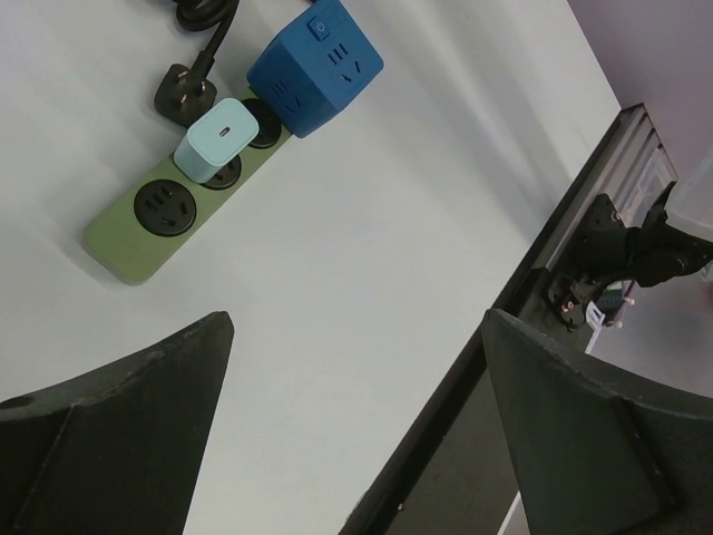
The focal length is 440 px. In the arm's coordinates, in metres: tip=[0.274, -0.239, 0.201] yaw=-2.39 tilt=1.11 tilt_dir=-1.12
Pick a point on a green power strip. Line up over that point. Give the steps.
Green power strip: at (123, 245)
Going straight down, the gripper lands at: (221, 330)
Error right in the picture ≈ -0.068 m
Error up in the picture ≈ 0.051 m
Picture right, in the arm's axes = (cos(yaw), sin(yaw)) = (cos(-2.39), sin(-2.39)) = (-0.731, -0.683)
Picture up, in the arm's axes = (-sin(yaw), cos(yaw)) = (0.683, -0.731)
Move = error right * picture right + error up * picture up = -0.068 * (-0.731, -0.683) + 0.051 * (0.683, -0.731) = (0.085, 0.009) m
Goal = tip + move = (0.274, -0.239) + (0.085, 0.009) = (0.359, -0.230) m
Distance to move = sqrt(0.085^2 + 0.009^2) = 0.085 m
Lined up already (within 0.02 m)? 0.085 >= 0.02, so no
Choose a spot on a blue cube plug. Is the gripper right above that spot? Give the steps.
Blue cube plug: at (320, 61)
Going straight down, the gripper lands at: (221, 330)
Error right in the picture ≈ 0.033 m
Error up in the picture ≈ 0.167 m
Picture right, in the arm's axes = (cos(yaw), sin(yaw)) = (cos(-2.39), sin(-2.39)) = (-0.731, -0.683)
Picture up, in the arm's axes = (-sin(yaw), cos(yaw)) = (0.683, -0.731)
Move = error right * picture right + error up * picture up = 0.033 * (-0.731, -0.683) + 0.167 * (0.683, -0.731) = (0.090, -0.145) m
Goal = tip + move = (0.274, -0.239) + (0.090, -0.145) = (0.364, -0.384) m
Distance to move = sqrt(0.090^2 + (-0.145)^2) = 0.171 m
Lined up (within 0.02 m)? 0.171 >= 0.02, so no
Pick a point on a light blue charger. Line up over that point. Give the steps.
Light blue charger: at (214, 139)
Going straight down, the gripper lands at: (221, 330)
Error right in the picture ≈ -0.026 m
Error up in the picture ≈ 0.109 m
Picture right, in the arm's axes = (cos(yaw), sin(yaw)) = (cos(-2.39), sin(-2.39)) = (-0.731, -0.683)
Picture up, in the arm's axes = (-sin(yaw), cos(yaw)) = (0.683, -0.731)
Move = error right * picture right + error up * picture up = -0.026 * (-0.731, -0.683) + 0.109 * (0.683, -0.731) = (0.093, -0.062) m
Goal = tip + move = (0.274, -0.239) + (0.093, -0.062) = (0.367, -0.301) m
Distance to move = sqrt(0.093^2 + (-0.062)^2) = 0.112 m
Lined up already (within 0.02 m)? 0.112 >= 0.02, so no
